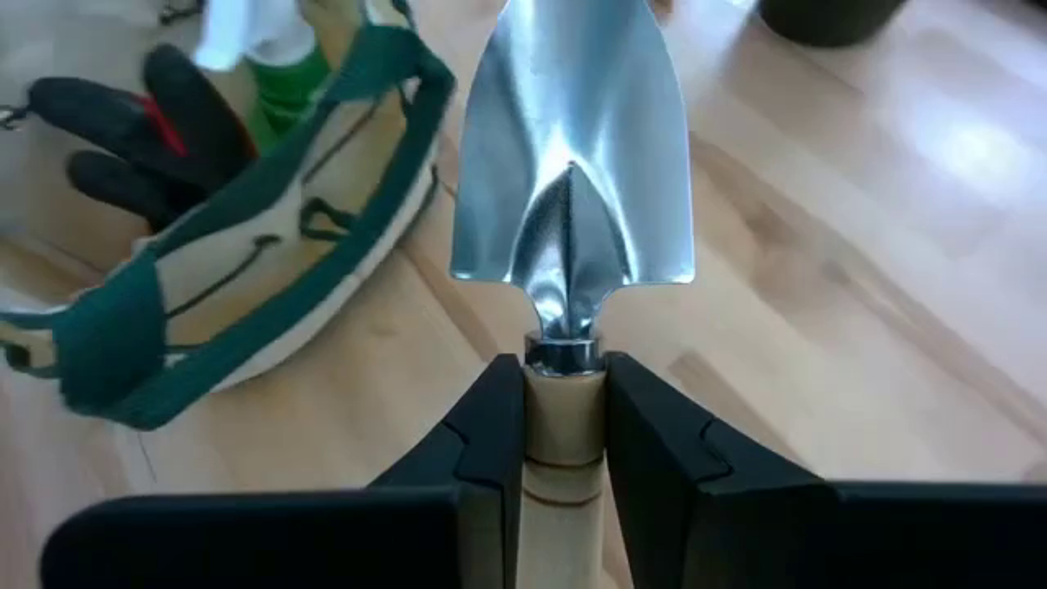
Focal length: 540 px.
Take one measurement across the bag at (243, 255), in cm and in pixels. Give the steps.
Real size ~ 14.0 cm
Endpoints: (64, 397), (452, 91)
Size in the image = sqrt((452 - 64)**2 + (397 - 91)**2) = 494 px
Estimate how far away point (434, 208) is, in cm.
31.4
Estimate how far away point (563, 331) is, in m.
0.097
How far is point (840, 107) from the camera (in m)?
0.314
